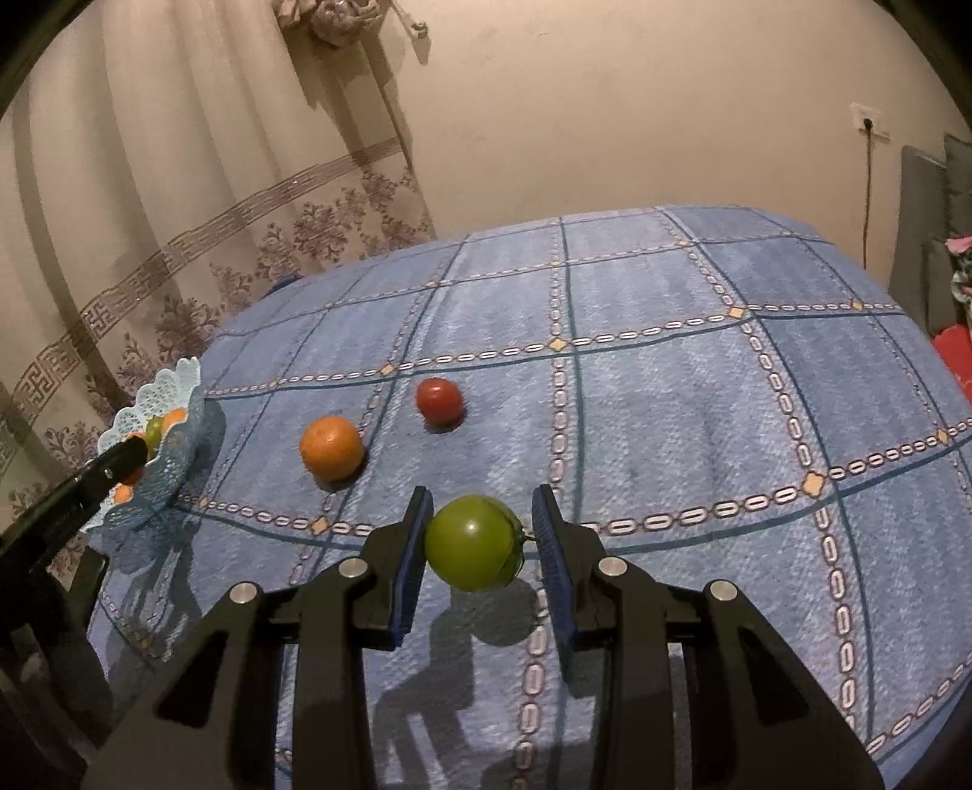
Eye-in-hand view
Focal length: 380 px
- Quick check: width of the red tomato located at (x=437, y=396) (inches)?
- 1.0 in
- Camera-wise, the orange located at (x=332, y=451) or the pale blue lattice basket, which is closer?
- The orange
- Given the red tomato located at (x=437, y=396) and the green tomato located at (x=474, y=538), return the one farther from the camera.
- The red tomato
